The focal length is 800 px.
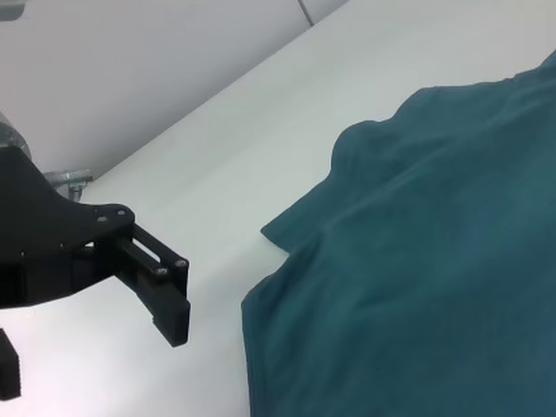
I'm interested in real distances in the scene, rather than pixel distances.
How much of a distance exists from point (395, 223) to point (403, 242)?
2.1cm

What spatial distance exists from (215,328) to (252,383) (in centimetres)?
6.9

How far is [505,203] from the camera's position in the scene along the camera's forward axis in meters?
0.468

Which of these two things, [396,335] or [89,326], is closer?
[396,335]

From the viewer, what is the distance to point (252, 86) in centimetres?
80.5

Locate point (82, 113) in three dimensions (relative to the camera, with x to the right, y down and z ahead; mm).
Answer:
(-198, -97, 810)

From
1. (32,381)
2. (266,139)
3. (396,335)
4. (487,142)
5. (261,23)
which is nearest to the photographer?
(396,335)

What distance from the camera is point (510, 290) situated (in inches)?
16.34

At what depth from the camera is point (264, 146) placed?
68.7 cm

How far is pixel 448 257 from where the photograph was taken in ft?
1.497

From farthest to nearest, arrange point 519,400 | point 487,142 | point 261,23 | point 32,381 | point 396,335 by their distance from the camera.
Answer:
point 261,23
point 32,381
point 487,142
point 396,335
point 519,400

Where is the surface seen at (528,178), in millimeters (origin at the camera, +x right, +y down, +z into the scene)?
(146, -18, 473)

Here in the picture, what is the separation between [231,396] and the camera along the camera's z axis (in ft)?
1.510

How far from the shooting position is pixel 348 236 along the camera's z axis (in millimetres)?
511

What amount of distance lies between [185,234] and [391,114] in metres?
0.186

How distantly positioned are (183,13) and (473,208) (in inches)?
17.11

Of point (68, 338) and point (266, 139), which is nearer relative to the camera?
point (68, 338)

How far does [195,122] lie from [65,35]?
0.491ft

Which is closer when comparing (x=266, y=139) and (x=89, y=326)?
(x=89, y=326)

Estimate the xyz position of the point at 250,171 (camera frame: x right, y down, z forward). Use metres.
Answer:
(-0.023, -0.031, 0.665)

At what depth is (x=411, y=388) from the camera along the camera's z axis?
0.397 meters

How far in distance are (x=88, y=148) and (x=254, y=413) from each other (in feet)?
1.525

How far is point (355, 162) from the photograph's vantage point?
1.861 ft
